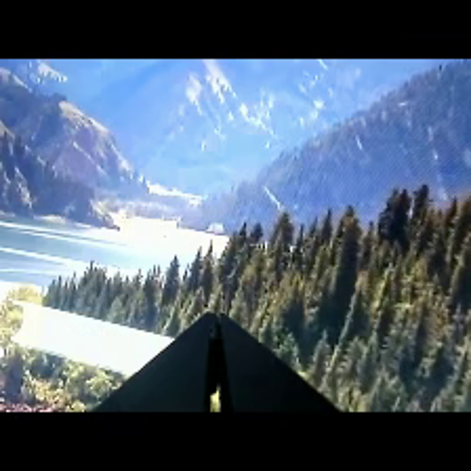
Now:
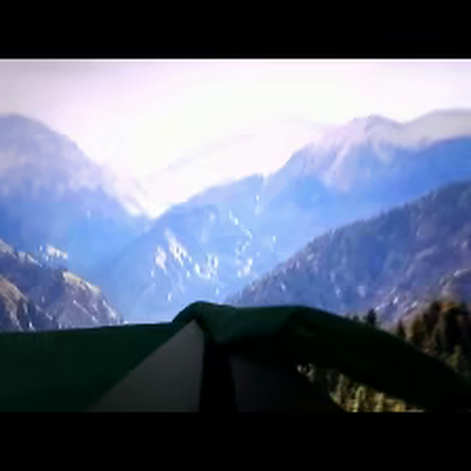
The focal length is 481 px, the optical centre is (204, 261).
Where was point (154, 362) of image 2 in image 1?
on the gripper
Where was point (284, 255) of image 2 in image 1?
[373, 87]
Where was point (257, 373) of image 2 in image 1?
on the gripper
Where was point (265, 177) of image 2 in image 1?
out of view
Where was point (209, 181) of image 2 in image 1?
out of view
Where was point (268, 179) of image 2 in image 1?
out of view
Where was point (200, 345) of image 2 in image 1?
on the gripper
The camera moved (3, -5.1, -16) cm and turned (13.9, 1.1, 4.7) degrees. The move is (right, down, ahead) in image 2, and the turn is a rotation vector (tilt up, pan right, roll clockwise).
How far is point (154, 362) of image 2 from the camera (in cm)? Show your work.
Match in image 1: it moves with the camera, so can't triangulate
Estimated depth ~ 12.2 cm
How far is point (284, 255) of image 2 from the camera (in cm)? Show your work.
Match in image 1: (373, 87)
Lens distortion: small
Without the rotation = (373, 87) rotated by (-13.9, -1.1, -4.7) degrees = (344, 199)
Parallax in x = 344 - 284 = 60 px
Pixels from centre = 344 - 204 = 140 px
Depth = (focal length * move right - pixels from centre * move ahead) / parallax = (481 * 3 - 140 * (-16)) / 60 = (1443 - (-2240)) / 60 = 3683 / 60 = 61.4 cm
